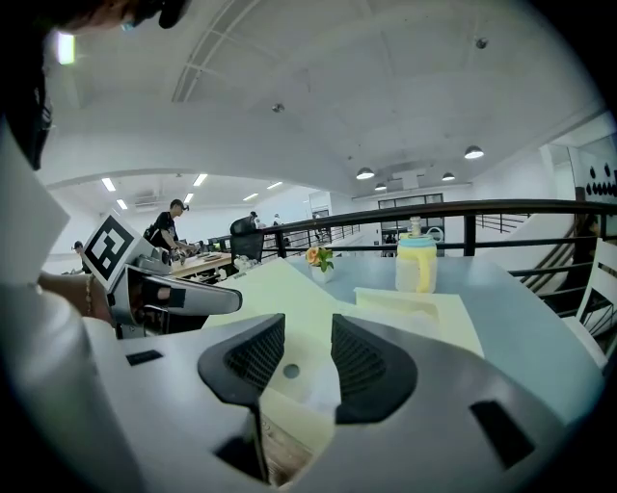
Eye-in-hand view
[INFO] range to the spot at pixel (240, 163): 256.1 cm
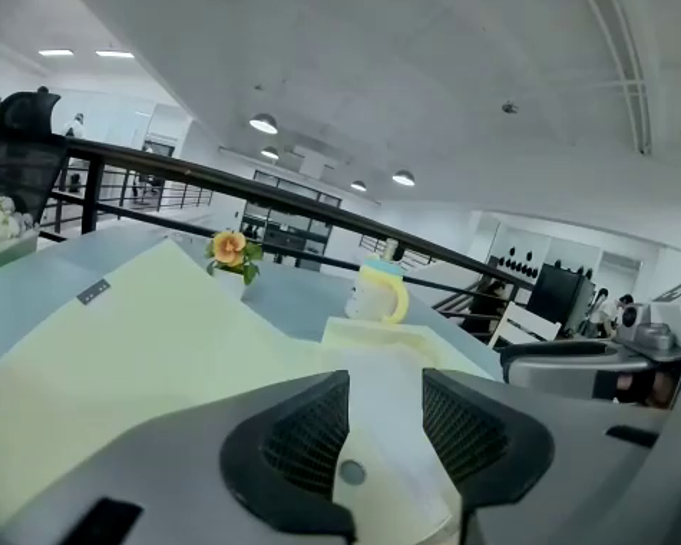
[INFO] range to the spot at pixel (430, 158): 444.3 cm
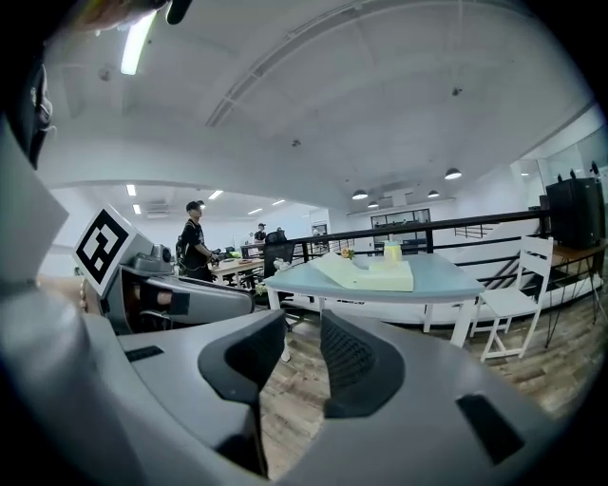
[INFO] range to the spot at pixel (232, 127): 237.1 cm
